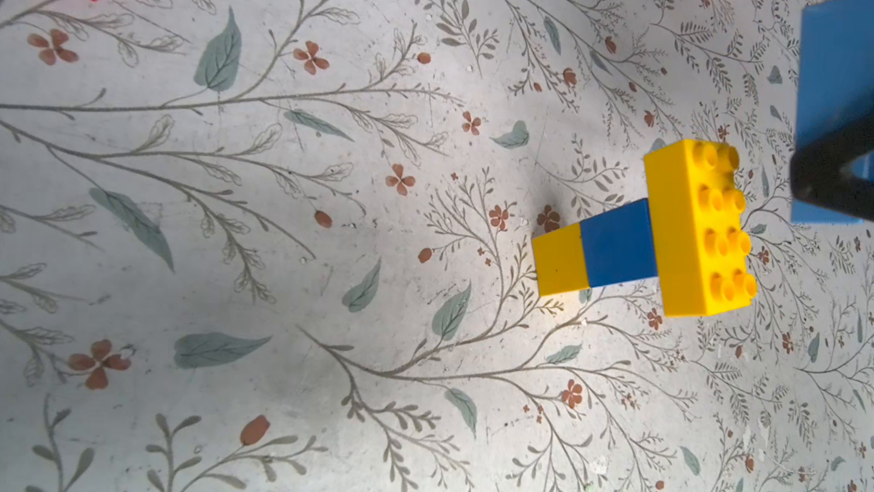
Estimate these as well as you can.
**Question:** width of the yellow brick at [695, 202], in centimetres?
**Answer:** About 3 cm

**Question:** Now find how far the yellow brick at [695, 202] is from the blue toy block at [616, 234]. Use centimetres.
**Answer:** About 4 cm

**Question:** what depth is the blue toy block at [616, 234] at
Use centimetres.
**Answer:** About 18 cm

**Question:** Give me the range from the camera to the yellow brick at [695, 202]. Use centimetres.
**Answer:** About 15 cm

